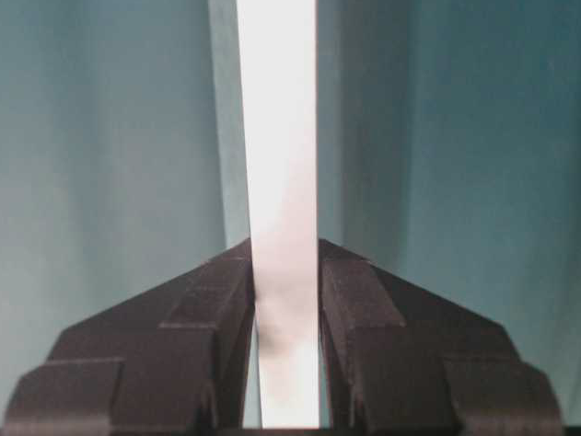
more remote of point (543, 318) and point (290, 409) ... point (543, 318)
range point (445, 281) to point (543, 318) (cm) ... 5.5
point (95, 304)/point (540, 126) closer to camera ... point (540, 126)
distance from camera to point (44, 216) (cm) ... 27.1
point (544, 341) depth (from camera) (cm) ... 30.2
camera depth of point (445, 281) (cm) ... 28.7
